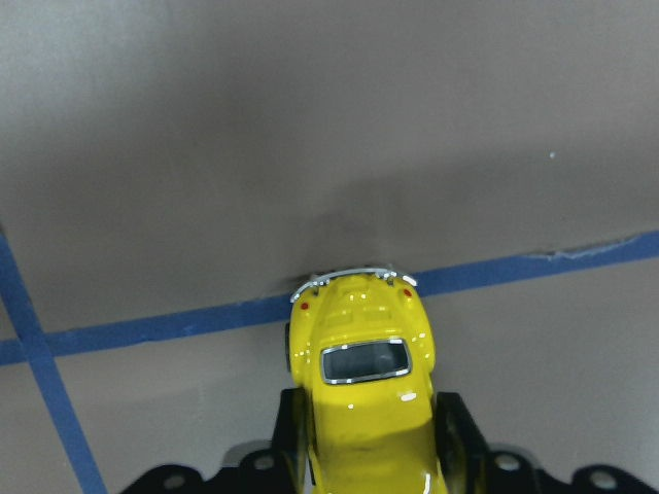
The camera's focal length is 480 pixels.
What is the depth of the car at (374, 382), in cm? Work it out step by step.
Actual size: about 3.6 cm
Edges: (304, 389), (429, 378)
Apparent size = sqrt((429 - 304)^2 + (389 - 378)^2) = 125 px
Distance from the camera = focal length * actual size / apparent size = 480 * 3.6 / 125 = 13.8 cm
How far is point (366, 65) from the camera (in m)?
0.148
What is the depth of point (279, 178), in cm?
15.9
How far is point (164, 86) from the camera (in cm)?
15.0
